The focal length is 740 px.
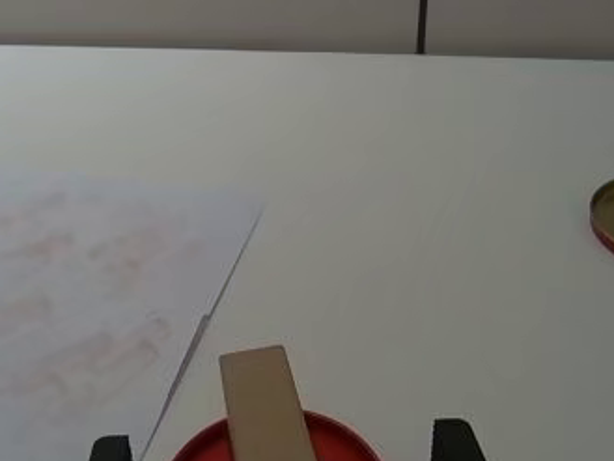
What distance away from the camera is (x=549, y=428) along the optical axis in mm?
228

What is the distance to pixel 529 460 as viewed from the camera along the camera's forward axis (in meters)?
0.22

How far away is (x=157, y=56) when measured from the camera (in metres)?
0.45

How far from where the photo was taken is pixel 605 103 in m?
0.38

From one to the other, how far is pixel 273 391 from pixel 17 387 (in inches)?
4.23

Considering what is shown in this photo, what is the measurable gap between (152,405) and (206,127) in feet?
0.58

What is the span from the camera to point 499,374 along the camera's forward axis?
245 millimetres

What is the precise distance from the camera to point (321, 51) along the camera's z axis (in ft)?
1.48

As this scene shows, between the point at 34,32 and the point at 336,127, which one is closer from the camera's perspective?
the point at 336,127

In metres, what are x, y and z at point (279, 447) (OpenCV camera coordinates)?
(-0.007, 0.052, 0.175)

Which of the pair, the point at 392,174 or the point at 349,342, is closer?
the point at 349,342

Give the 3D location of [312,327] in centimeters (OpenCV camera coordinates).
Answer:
(0.2, 3.5, 26.4)

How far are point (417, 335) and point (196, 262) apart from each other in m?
0.09

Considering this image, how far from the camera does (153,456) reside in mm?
223

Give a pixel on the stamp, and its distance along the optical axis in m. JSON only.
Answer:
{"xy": [269, 447], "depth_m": 0.176}

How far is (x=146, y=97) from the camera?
407mm

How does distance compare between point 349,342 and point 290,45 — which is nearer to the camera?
point 349,342

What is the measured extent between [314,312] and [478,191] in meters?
0.10
